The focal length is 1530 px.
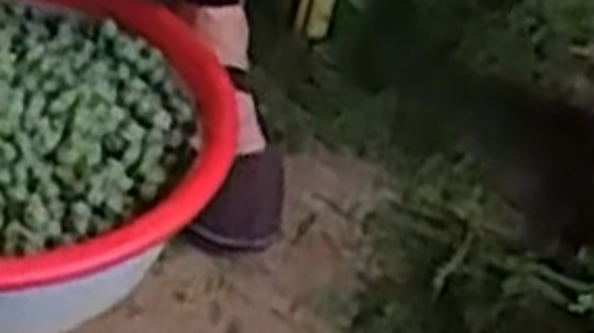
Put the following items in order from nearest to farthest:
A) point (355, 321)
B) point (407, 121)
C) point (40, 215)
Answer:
1. point (40, 215)
2. point (355, 321)
3. point (407, 121)

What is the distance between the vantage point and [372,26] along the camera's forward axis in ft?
4.586

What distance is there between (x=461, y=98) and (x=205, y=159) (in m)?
0.360

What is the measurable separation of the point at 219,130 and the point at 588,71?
0.423 meters

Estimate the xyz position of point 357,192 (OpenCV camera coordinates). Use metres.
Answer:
(0.047, 0.020, 1.196)

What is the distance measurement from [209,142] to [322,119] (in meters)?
0.238

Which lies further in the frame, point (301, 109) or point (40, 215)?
point (301, 109)

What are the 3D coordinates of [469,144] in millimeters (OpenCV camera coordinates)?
(139, -18, 1242)

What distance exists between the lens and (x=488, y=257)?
109.3 cm

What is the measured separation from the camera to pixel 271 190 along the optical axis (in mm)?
1153

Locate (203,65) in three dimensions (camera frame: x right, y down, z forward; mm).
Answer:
(-68, -74, 1118)

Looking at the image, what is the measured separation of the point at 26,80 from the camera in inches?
41.39

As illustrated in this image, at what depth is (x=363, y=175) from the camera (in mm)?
1209

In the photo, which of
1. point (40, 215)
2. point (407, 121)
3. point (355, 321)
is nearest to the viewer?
point (40, 215)

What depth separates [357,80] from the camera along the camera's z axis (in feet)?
4.198

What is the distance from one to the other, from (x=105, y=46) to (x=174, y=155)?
11.9cm

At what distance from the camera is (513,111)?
4.259 ft

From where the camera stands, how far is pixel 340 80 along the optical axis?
1280mm

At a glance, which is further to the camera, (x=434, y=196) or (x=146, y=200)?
(x=434, y=196)

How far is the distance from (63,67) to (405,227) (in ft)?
0.935

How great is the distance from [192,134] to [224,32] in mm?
116

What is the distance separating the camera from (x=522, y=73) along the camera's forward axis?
1.351 metres

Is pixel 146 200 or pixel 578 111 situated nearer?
pixel 146 200
